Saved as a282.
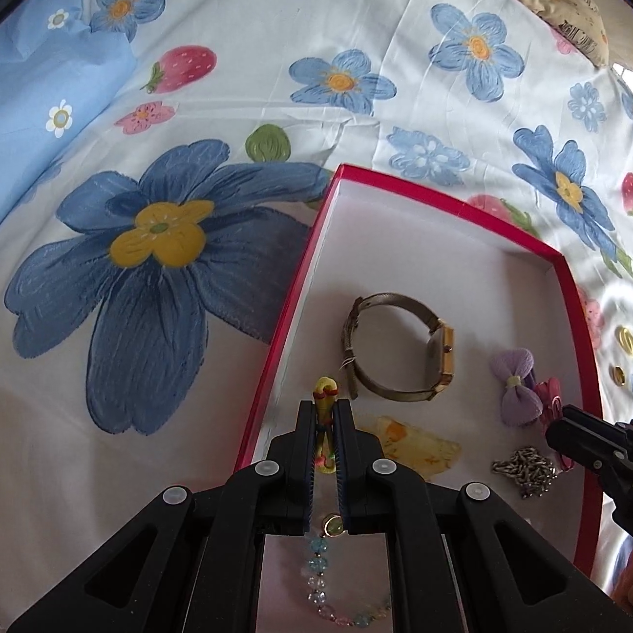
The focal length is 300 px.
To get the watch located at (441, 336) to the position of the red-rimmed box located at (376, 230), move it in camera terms 0.023m left, 0.073m up and 0.054m forward.
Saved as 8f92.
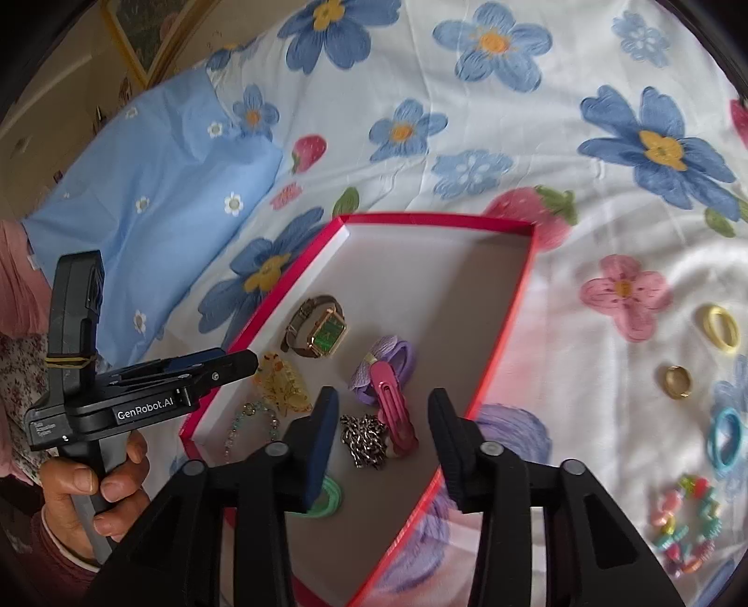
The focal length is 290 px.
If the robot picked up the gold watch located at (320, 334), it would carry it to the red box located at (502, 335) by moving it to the right in the frame.
